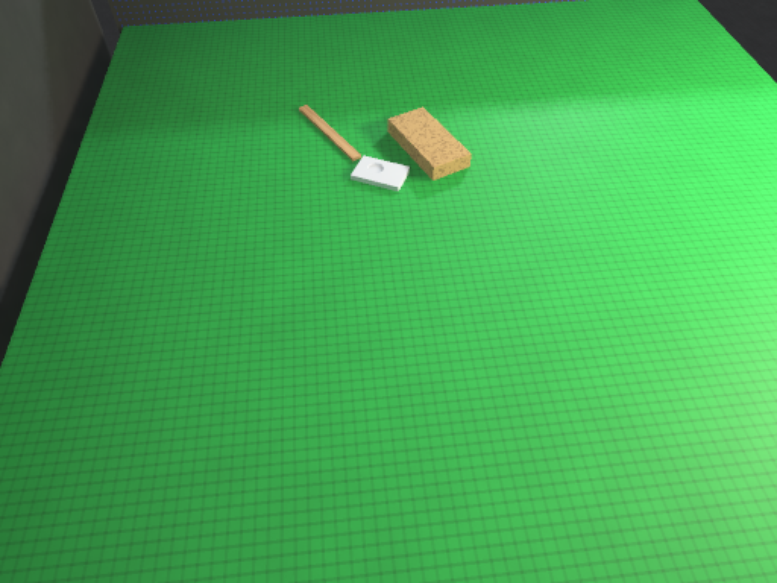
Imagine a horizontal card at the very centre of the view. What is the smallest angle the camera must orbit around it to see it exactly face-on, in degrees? 39 deg
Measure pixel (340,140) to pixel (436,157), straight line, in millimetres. 161 mm
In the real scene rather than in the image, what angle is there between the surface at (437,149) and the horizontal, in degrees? 0 deg
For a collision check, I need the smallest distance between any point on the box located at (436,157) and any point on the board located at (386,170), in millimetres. 18 mm
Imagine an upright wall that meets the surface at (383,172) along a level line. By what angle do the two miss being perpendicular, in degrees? 5 deg
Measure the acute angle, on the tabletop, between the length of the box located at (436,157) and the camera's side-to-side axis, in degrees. 61 deg
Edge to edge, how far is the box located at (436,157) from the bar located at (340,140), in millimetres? 67 mm
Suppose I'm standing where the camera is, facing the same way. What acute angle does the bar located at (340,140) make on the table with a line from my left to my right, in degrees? 55 deg
